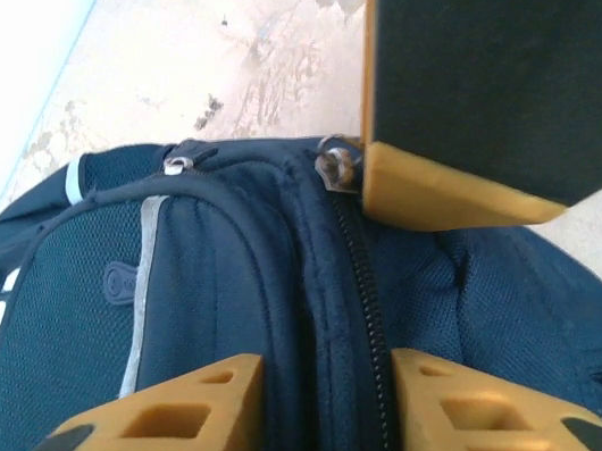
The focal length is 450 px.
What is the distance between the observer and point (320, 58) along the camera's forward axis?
12.50 inches

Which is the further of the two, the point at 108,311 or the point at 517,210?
the point at 108,311

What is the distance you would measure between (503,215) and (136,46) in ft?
1.55

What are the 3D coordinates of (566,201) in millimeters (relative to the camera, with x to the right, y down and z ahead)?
(43, -4, 69)

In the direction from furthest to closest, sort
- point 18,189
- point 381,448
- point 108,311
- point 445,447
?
point 18,189 > point 108,311 > point 381,448 > point 445,447

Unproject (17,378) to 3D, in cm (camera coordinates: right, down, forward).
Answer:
(-10.0, 5.4, 16.2)

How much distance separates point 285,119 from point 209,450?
27.4 cm

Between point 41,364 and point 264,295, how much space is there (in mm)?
105

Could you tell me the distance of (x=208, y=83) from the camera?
1.232 feet

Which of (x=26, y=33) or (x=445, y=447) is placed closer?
(x=445, y=447)

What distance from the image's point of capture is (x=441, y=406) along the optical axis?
0.229 feet

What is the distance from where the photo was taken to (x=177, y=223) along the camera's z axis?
12.9cm

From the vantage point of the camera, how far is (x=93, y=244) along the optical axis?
0.15 m

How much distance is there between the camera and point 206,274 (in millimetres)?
119

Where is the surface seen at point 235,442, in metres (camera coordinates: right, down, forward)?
(-0.010, 0.032, 0.066)

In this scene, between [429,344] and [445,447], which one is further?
[429,344]

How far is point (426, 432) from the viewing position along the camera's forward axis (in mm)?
61

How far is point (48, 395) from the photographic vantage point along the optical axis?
0.15 meters

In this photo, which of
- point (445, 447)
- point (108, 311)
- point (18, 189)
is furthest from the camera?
point (18, 189)

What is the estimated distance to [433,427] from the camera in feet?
0.20

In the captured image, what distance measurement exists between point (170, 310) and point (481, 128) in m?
0.09

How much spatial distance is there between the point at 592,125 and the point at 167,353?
0.353 ft

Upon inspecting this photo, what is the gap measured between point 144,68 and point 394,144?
0.42 metres
